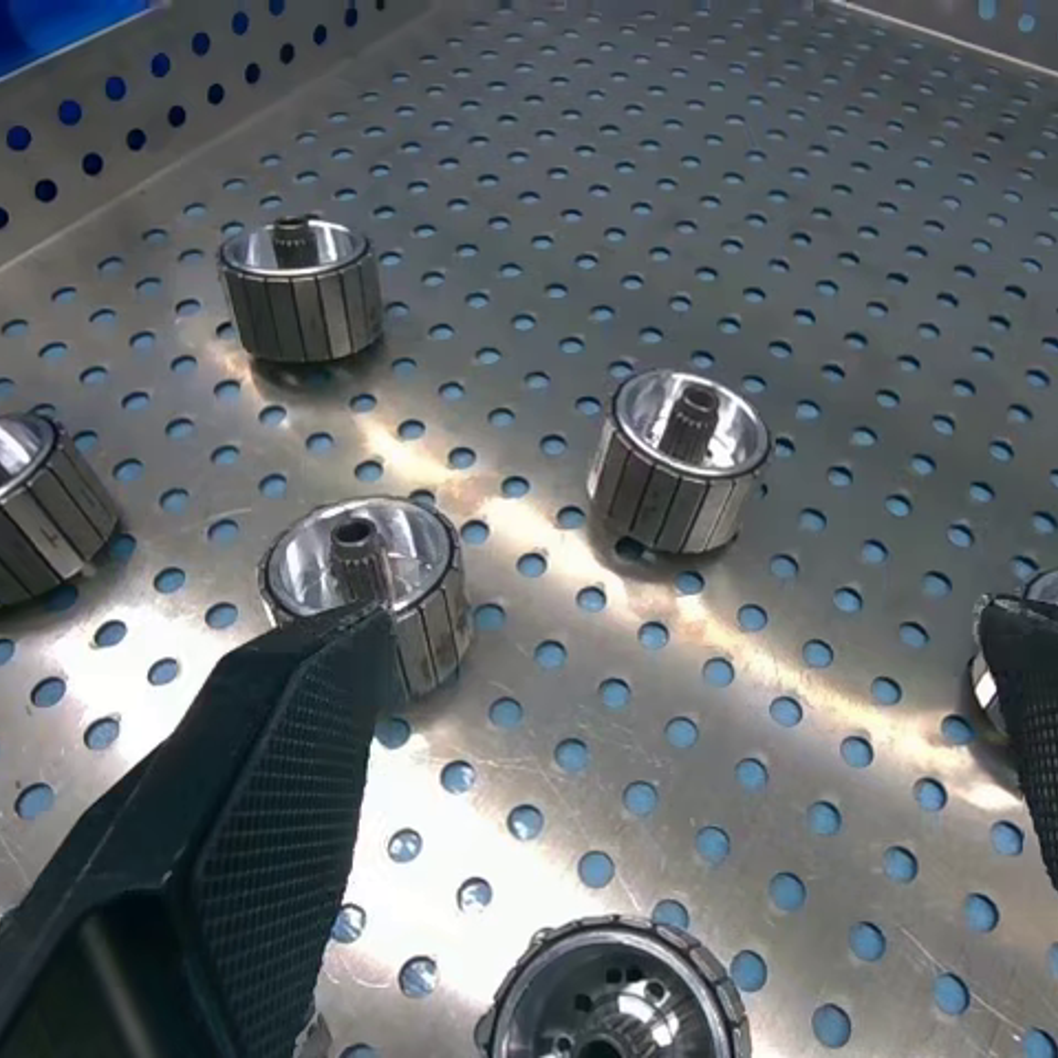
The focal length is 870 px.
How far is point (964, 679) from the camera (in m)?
0.183
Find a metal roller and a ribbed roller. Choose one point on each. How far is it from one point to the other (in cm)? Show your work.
Metal roller: at (5, 512), depth ≈ 16.0 cm
Ribbed roller: at (298, 274), depth ≈ 20.2 cm
Gap across the image ≈ 6.9 cm
Depth gap = 20.2 − 16.0 = 4.2 cm
Distance = √(gap across the image² + depth gap²) = √(6.9² + 4.2²) = 8.1 cm
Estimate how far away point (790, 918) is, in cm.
15.3
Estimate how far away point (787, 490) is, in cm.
21.1
